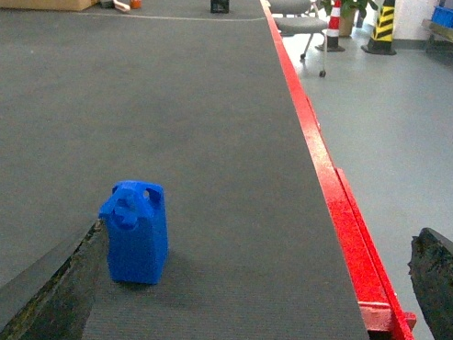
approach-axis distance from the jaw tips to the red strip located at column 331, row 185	12.8 inches
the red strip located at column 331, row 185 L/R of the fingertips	Right
